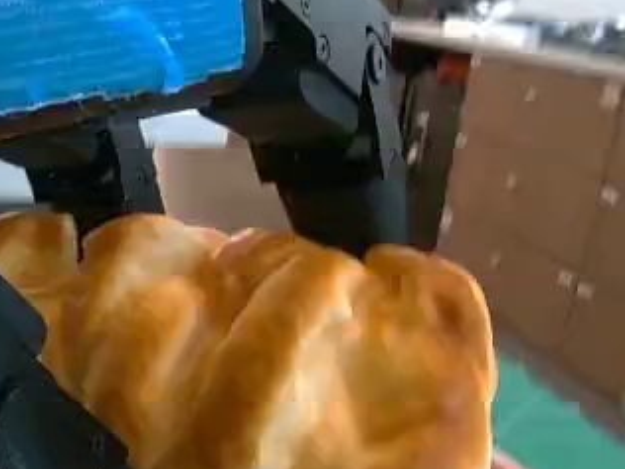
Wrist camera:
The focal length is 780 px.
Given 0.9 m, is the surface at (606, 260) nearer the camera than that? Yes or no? No.
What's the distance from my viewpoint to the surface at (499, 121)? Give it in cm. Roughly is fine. Roughly 255 cm.
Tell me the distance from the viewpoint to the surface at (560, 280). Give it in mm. Roughly 2293 mm.
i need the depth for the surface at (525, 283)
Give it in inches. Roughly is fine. Roughly 96 in.
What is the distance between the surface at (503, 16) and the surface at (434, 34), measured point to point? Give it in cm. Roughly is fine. Roughly 31 cm.
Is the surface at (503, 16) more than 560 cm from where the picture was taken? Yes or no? No.
